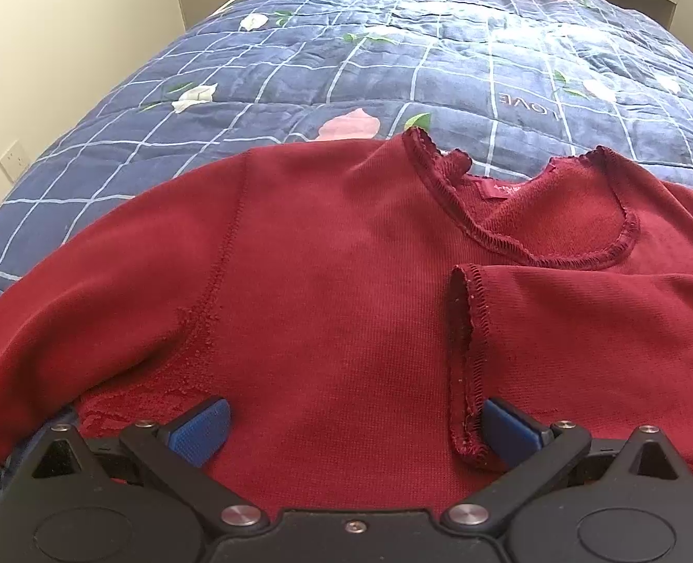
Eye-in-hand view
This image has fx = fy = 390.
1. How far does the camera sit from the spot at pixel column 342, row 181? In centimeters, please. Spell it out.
Twenty centimetres
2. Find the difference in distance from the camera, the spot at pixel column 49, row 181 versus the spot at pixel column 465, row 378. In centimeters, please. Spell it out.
Eleven centimetres
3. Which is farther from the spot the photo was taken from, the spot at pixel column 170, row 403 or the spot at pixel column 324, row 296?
The spot at pixel column 324, row 296
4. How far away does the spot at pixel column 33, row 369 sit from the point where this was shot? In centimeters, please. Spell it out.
Thirteen centimetres
